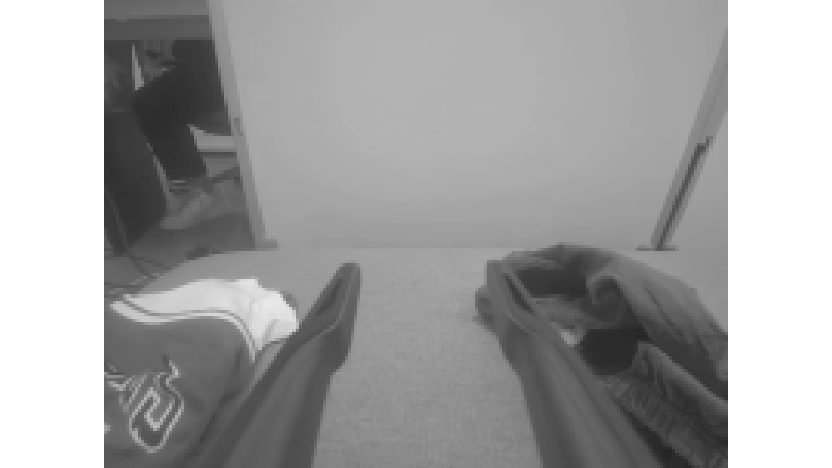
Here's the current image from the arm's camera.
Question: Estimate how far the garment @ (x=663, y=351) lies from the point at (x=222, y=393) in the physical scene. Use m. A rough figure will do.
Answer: 0.25 m.

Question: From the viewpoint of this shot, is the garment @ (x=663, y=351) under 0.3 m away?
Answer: Yep.

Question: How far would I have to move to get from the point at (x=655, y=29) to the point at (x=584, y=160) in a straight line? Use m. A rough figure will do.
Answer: 0.27 m.

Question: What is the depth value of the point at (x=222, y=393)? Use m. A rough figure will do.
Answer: 0.20 m.

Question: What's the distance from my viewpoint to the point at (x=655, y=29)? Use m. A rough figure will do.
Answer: 0.56 m.

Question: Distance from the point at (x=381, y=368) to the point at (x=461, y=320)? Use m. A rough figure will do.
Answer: 0.09 m.

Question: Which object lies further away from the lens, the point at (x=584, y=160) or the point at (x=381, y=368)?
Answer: The point at (x=584, y=160).

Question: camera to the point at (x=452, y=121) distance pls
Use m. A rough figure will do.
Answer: 0.63 m.

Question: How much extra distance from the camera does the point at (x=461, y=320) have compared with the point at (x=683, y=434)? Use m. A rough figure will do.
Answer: 0.17 m.

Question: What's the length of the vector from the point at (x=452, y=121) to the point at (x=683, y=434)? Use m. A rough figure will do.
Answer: 0.59 m.

